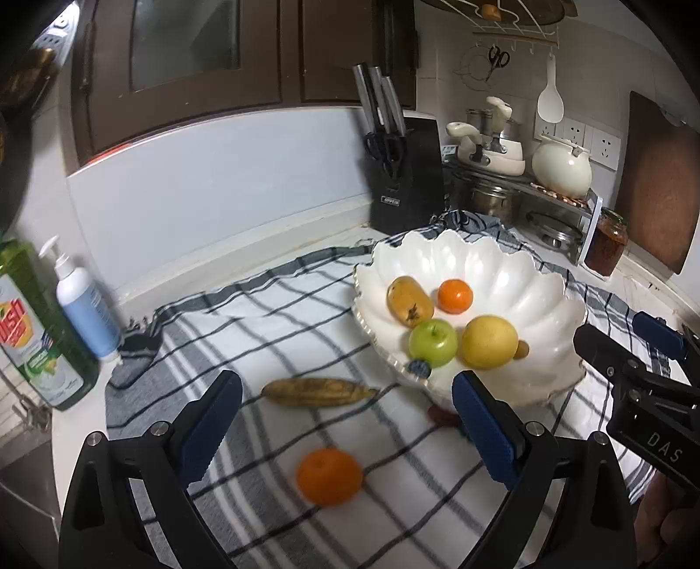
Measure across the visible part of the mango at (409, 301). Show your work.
Physical size ≈ 4.7 cm
Edge pixels: (392, 315), (423, 290)
Size in pixels = √((423 - 392)² + (315 - 290)²) = 40 px
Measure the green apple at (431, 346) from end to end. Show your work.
Physical size ≈ 4.2 cm
Edge pixels: (427, 362), (439, 319)
Size in pixels = √((439 - 427)² + (362 - 319)²) = 45 px
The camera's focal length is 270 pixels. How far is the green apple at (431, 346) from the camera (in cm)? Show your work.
Distance = focal length · physical size / size in pixels = 270 · 4.2 / 45 = 25.2 cm
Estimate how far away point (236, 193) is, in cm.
36.7
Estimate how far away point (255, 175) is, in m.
0.372
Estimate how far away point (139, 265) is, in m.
0.308
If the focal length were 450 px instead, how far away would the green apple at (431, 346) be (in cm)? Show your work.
Distance = focal length · physical size / size in pixels = 450 · 4.2 / 45 = 42.0 cm
